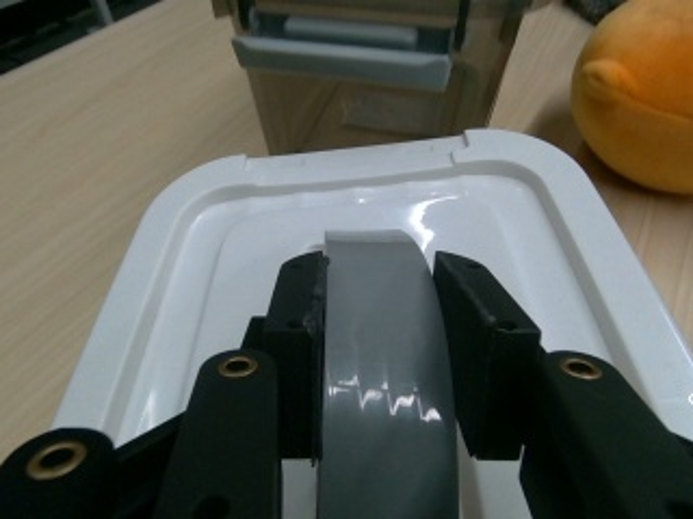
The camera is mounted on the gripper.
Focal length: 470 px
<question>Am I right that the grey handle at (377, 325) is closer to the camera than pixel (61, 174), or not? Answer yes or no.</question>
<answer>yes</answer>
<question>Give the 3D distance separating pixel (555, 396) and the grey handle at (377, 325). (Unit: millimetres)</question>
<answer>34</answer>
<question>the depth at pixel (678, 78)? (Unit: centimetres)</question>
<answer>23.6</answer>
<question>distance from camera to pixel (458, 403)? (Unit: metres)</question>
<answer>0.087</answer>
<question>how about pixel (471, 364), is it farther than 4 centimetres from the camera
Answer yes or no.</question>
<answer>yes</answer>
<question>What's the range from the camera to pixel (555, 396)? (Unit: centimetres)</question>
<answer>6.6</answer>
